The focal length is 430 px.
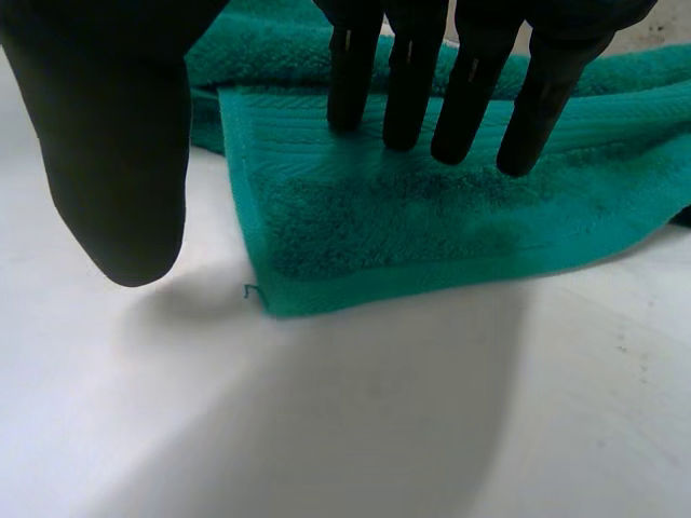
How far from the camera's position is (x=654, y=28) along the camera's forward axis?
51.9 cm
